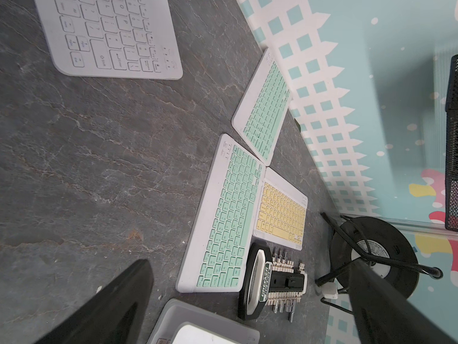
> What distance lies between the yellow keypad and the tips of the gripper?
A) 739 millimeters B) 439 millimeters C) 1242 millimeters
B
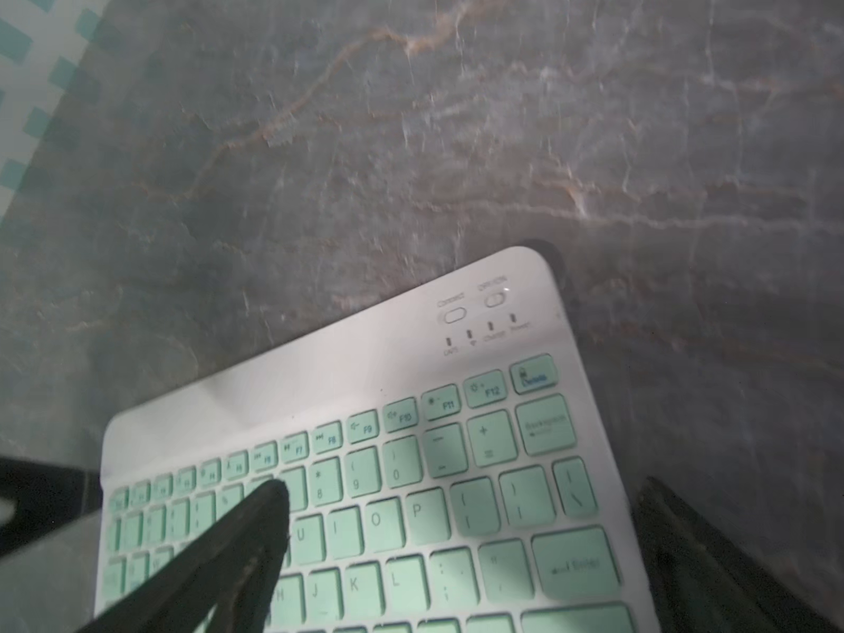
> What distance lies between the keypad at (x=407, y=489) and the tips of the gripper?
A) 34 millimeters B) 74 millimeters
A
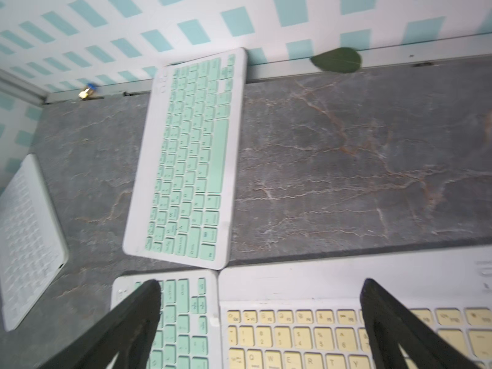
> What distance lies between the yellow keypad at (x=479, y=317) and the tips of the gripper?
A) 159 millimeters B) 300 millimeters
A
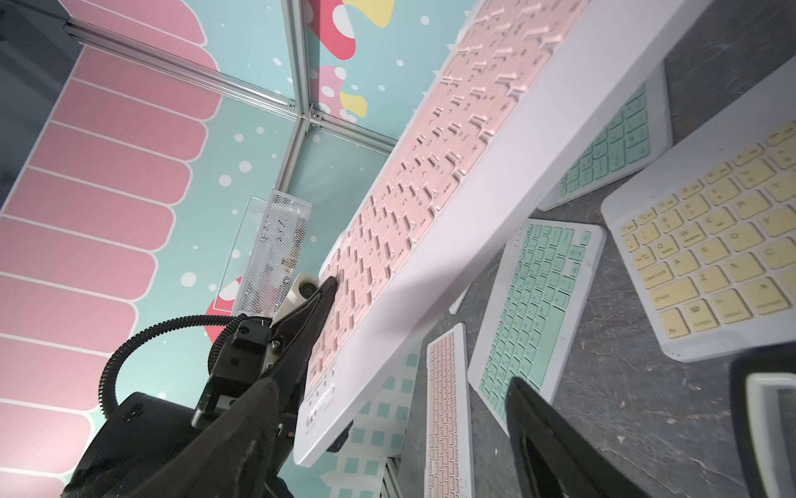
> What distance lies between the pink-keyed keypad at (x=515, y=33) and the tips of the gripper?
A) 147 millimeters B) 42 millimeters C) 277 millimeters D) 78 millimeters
A
